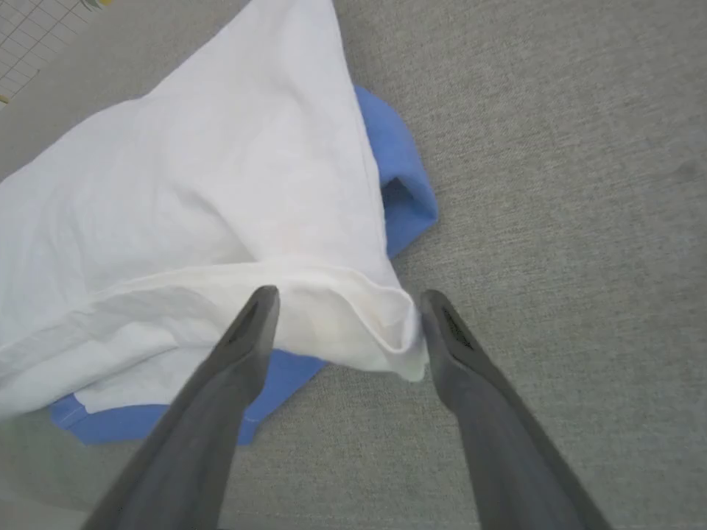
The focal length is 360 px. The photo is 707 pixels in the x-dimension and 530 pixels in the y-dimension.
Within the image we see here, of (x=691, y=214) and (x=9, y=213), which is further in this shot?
(x=9, y=213)

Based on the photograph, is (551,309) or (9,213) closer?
(551,309)

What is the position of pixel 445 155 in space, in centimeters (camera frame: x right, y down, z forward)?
(3.6, -4.3, 14.5)

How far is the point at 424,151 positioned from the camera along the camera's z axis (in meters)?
0.15

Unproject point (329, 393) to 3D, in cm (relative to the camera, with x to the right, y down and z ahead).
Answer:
(-1.0, 5.5, 15.4)

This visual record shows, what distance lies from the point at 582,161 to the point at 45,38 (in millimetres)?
1241

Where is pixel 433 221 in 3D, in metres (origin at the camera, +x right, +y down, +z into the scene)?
(0.031, -0.017, 0.141)

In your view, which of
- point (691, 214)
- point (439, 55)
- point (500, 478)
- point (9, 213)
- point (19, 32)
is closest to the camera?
point (500, 478)

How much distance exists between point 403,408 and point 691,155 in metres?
0.13

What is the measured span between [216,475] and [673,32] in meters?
0.19

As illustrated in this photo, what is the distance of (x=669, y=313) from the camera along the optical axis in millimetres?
110

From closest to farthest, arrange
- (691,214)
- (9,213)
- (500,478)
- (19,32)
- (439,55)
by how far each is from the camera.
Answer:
(500,478) < (691,214) < (439,55) < (9,213) < (19,32)

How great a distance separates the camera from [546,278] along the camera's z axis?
125mm

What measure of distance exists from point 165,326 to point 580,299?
0.18 metres

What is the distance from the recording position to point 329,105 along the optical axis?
132mm

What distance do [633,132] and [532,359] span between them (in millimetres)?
83

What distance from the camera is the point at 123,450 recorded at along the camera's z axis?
0.692 ft

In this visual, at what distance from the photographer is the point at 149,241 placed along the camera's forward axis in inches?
6.68

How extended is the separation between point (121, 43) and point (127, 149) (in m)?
0.17

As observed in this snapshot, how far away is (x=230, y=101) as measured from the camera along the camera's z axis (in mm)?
169

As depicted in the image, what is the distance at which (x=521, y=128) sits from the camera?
0.444 ft

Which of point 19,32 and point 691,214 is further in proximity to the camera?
point 19,32

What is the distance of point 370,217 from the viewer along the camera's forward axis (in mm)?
118
